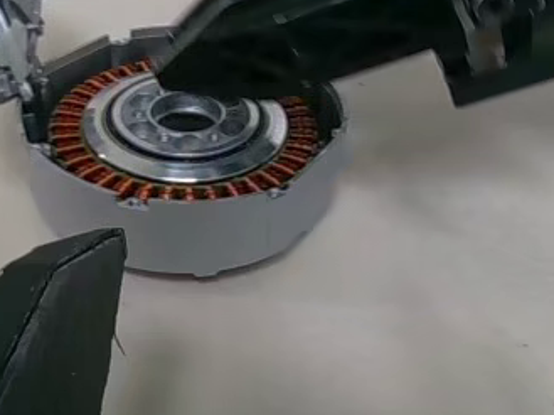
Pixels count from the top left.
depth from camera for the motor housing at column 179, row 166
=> Close to 16 cm.
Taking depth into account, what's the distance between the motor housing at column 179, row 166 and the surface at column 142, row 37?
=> I get 5 cm.
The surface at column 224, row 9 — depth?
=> Roughly 17 cm from the viewpoint.
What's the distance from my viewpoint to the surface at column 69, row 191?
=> That's 15 cm.
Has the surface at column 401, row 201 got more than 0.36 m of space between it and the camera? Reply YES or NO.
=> NO
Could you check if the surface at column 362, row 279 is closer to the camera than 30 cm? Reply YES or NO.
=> YES
